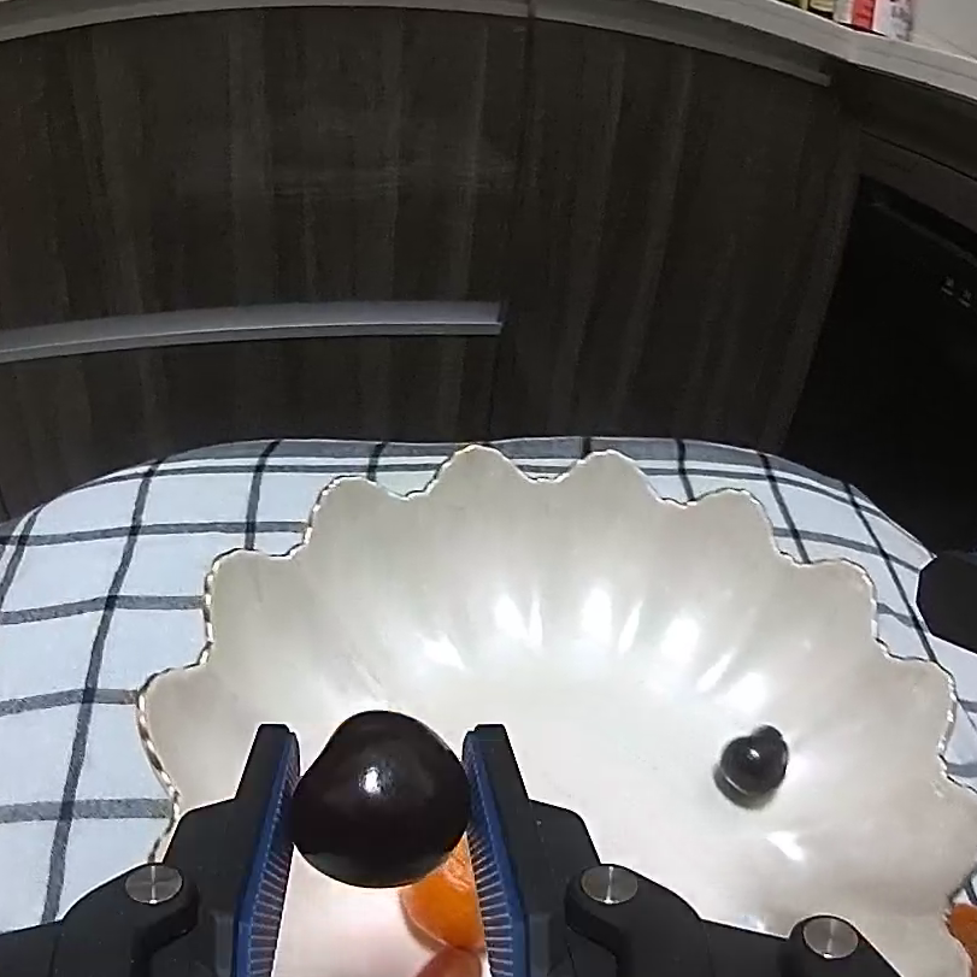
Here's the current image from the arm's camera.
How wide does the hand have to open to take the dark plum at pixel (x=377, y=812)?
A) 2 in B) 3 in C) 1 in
C)

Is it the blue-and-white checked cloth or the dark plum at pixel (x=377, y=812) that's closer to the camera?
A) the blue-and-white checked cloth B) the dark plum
B)

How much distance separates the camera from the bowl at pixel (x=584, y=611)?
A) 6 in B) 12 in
B)

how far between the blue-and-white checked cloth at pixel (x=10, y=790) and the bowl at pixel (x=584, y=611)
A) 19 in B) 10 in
B)

